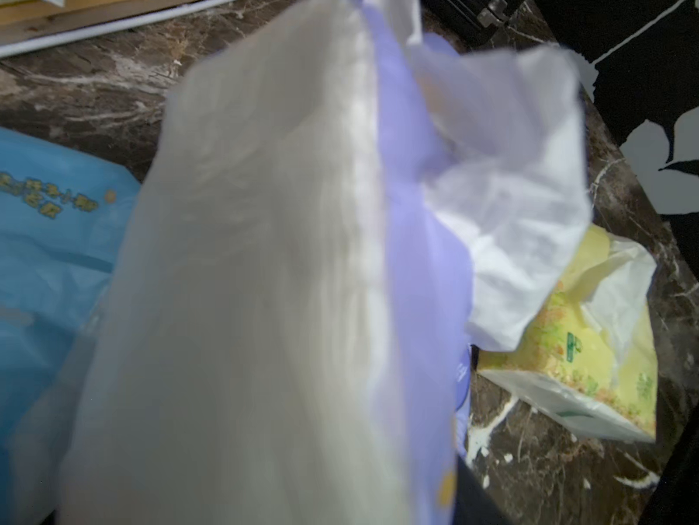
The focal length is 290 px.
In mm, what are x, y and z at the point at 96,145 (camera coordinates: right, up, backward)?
(-125, 54, -136)

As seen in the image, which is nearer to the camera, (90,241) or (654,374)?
(90,241)

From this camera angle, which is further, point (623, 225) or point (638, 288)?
point (623, 225)

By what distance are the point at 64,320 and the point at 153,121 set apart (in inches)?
4.45

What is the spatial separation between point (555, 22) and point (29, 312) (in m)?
0.72

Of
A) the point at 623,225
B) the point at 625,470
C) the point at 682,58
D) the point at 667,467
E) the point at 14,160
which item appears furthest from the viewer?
the point at 682,58

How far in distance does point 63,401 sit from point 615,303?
25.8 centimetres

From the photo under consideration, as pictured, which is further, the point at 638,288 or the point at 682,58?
the point at 682,58

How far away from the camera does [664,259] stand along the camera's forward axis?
14.68 inches

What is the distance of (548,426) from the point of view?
0.708ft

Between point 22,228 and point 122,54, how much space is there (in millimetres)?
126

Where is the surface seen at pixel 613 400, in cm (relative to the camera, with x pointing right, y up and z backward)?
(14.9, -7.3, -17.7)

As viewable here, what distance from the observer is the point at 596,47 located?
0.47m

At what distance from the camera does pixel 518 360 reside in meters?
0.17

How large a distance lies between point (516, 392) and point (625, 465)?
0.12m

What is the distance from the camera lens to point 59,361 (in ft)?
0.27

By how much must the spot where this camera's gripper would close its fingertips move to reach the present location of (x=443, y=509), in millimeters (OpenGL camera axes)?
(20, 12, 48)

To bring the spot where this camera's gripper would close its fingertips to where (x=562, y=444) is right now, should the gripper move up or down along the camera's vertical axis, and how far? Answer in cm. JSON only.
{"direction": "down", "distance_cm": 7.0}

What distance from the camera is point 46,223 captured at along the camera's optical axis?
0.278 ft

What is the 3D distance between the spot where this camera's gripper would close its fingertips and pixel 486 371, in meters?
0.13

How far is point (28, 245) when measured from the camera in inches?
3.18

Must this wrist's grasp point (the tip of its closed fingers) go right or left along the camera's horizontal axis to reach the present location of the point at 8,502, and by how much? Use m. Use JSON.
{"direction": "left", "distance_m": 0.088}

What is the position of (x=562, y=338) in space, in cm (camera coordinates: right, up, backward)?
(11.8, -3.9, -17.1)

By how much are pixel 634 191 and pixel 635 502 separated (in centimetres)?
33.2

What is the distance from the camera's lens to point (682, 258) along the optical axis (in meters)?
0.39

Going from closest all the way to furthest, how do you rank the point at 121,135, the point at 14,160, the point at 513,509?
the point at 14,160 < the point at 121,135 < the point at 513,509

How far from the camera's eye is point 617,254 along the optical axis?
199mm
